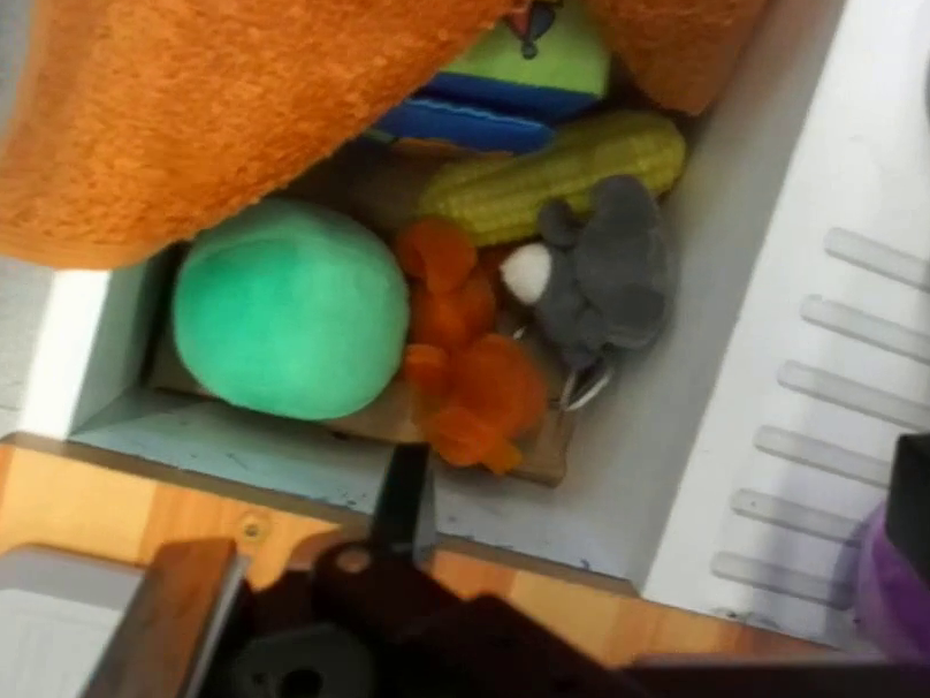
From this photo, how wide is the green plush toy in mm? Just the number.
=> 65
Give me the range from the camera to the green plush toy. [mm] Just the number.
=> 228
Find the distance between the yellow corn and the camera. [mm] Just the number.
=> 262
